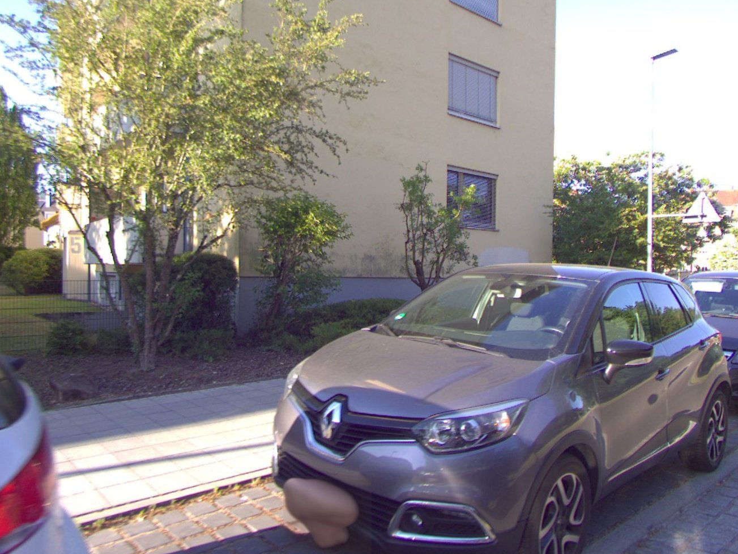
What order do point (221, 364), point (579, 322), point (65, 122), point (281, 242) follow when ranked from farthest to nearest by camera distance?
point (281, 242)
point (221, 364)
point (65, 122)
point (579, 322)

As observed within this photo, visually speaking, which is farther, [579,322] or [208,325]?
[208,325]

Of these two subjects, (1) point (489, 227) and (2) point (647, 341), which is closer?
(2) point (647, 341)

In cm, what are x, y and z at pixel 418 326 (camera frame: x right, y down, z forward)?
(34, 32, 390)

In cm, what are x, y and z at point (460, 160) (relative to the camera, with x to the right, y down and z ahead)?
(234, -289, 1470)

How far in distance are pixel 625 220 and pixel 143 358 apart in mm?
13159

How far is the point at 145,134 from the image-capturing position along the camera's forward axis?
251 inches

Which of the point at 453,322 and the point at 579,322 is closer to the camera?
the point at 579,322

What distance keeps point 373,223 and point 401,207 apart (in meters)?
0.71

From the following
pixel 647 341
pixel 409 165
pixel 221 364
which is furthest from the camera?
pixel 409 165

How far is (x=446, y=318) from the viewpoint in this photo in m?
3.78

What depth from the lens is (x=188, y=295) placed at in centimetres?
732

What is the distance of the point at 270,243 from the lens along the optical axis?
9.49 meters

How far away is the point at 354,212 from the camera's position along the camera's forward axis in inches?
485

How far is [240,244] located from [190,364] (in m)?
3.64

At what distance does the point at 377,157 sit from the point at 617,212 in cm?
738

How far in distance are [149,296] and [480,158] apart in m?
10.7

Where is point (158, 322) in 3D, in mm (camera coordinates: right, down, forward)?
(-2664, 558, 6964)

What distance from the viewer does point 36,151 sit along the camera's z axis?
6.46m

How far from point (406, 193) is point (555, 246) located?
21.3 ft

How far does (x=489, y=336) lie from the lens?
15.8ft

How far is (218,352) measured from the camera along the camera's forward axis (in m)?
7.92

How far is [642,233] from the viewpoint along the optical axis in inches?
621
